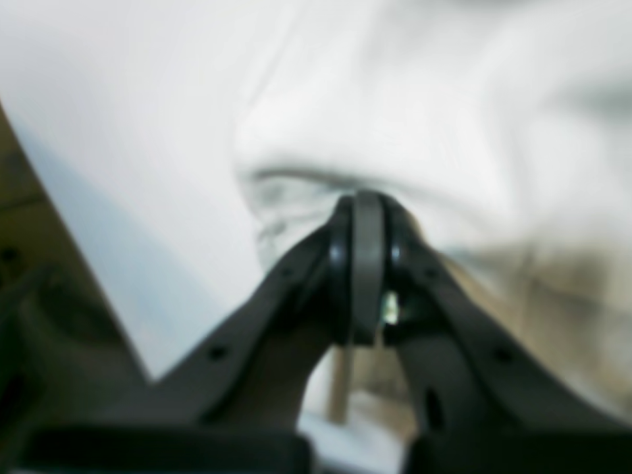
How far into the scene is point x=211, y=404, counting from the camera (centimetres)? Looks like 6 centimetres.
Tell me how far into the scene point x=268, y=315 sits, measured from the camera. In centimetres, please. Roughly 7 centimetres from the viewpoint.
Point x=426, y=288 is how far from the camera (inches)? 3 inches.
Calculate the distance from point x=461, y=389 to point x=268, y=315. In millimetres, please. About 40 millimetres apart.
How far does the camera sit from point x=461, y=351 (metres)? Roughly 0.06 metres from the viewpoint.
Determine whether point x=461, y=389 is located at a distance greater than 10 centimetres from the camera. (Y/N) N
